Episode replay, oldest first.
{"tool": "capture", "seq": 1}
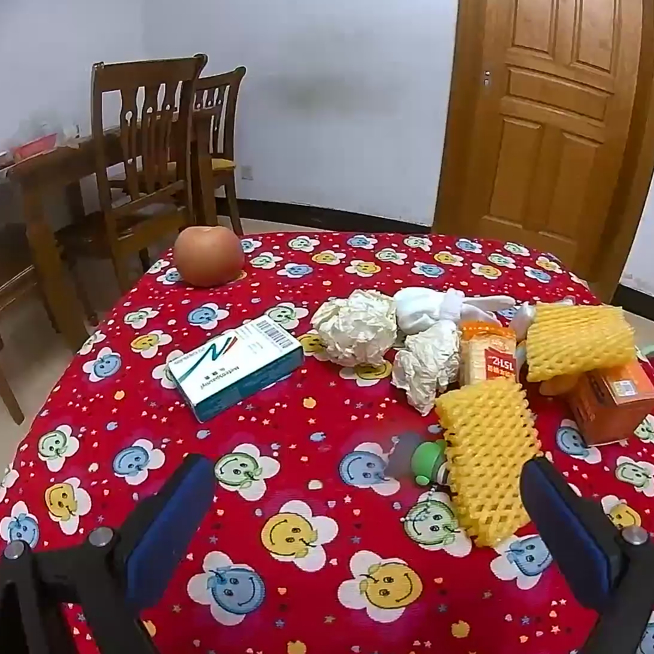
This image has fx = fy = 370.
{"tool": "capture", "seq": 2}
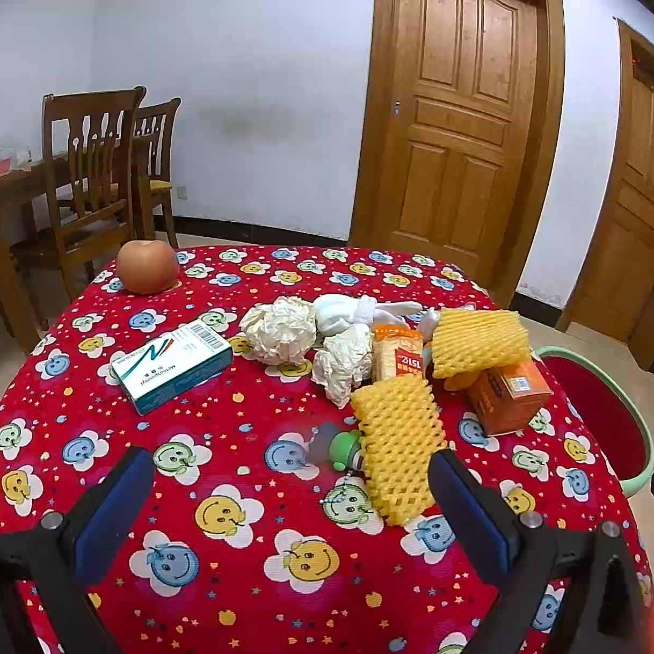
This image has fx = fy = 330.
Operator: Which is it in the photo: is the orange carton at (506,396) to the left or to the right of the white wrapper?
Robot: Right.
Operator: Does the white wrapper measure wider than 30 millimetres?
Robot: Yes.
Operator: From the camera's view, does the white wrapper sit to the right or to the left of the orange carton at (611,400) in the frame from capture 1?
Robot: Left.
